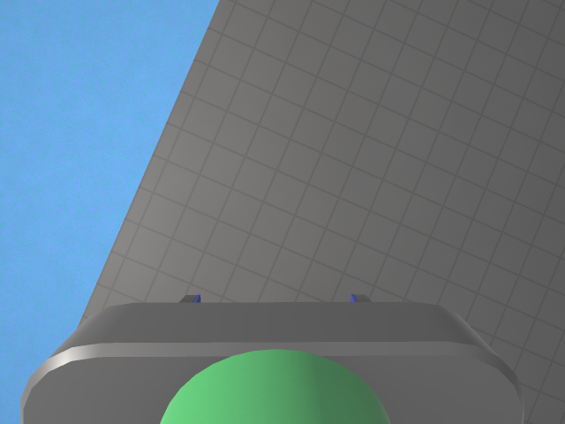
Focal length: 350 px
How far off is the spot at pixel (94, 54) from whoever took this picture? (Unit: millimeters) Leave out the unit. 1056
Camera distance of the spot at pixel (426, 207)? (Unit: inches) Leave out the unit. 9.3
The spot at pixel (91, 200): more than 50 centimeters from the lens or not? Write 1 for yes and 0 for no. 1
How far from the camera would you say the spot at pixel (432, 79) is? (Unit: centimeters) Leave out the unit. 23.5
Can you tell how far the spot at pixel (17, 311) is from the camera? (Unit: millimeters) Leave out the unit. 1045
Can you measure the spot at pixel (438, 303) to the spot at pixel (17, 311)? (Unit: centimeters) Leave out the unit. 123.6
